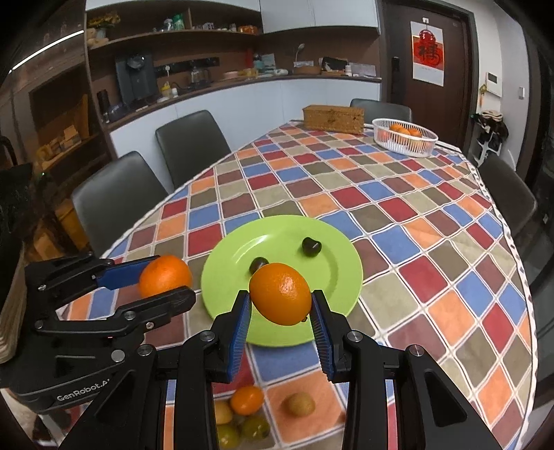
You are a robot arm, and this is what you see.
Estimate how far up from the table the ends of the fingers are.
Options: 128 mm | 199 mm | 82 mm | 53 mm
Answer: 128 mm
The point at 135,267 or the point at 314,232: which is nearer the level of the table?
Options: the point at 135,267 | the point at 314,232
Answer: the point at 314,232
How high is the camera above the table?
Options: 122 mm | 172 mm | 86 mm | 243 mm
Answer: 243 mm
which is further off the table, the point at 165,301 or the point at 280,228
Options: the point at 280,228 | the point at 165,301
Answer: the point at 165,301
